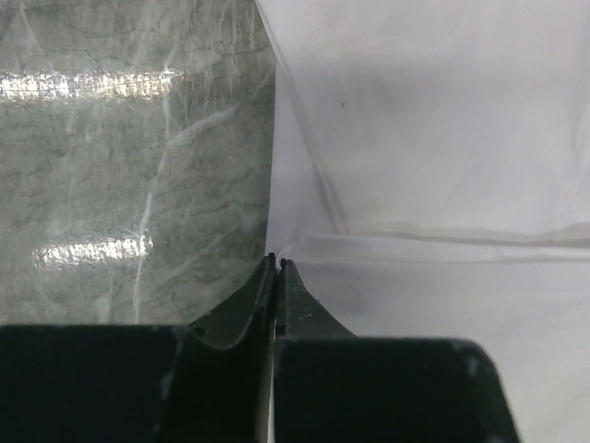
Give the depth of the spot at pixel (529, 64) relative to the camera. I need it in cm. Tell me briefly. It's roughly 15.3 cm from the lens.
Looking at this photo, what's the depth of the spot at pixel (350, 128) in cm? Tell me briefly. It's 15.0 cm away.
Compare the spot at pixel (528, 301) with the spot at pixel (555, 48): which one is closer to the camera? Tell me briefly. The spot at pixel (555, 48) is the nearer one.
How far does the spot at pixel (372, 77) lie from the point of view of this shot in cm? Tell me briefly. 14.6 cm or so.
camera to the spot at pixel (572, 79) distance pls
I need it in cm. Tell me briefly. The camera is 15.8 cm from the spot at pixel (572, 79).
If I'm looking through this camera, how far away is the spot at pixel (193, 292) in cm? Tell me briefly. The spot at pixel (193, 292) sits about 16.0 cm away.
